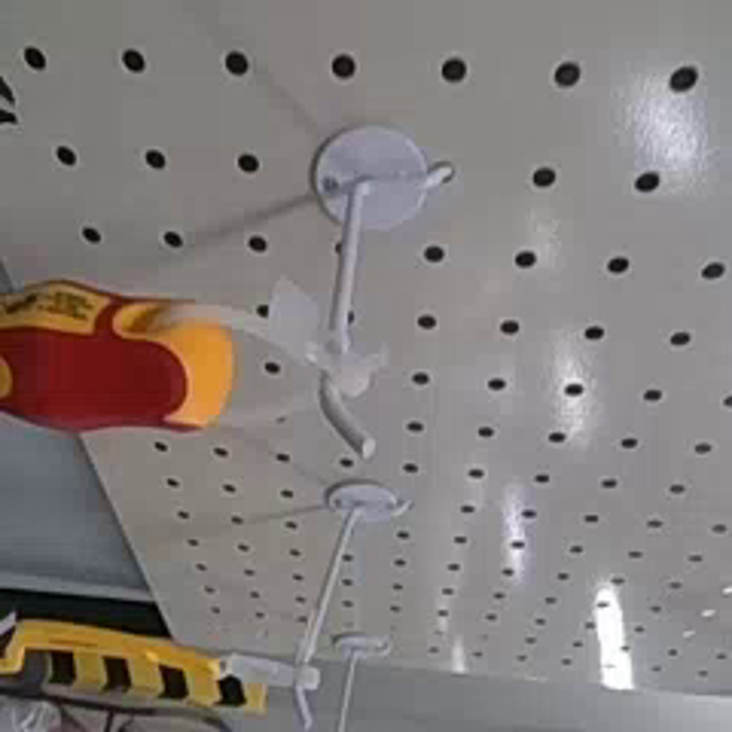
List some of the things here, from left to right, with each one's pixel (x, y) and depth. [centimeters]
1. white metal hook: [355, 648]; 44.9 cm
2. white metal hook: [373, 175]; 19.4 cm

